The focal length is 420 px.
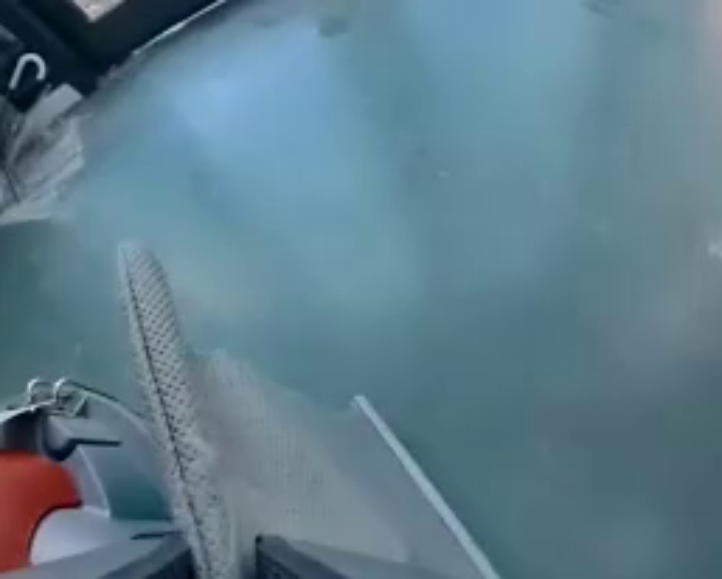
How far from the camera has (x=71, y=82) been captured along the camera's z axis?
41.03 inches

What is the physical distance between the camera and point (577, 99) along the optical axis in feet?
1.993

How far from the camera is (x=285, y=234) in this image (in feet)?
2.115

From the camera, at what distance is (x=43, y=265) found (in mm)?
813

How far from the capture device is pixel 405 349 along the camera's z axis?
530 millimetres

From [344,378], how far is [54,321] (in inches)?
25.30

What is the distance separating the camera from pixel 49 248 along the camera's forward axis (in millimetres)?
831

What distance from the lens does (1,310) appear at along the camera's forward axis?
807 millimetres

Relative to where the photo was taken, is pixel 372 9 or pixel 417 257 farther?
pixel 372 9

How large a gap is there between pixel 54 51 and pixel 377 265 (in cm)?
117.3

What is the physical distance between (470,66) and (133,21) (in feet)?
3.070

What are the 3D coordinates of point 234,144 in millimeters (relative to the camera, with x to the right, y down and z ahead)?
(-227, -279, 761)

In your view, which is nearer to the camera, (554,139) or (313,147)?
(554,139)

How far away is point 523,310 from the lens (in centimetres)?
51.5

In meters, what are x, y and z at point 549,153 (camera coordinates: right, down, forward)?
(0.262, -0.184, 0.586)

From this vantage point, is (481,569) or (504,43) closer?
(481,569)

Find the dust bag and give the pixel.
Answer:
(178, 439)

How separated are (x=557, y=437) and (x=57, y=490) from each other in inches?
18.50
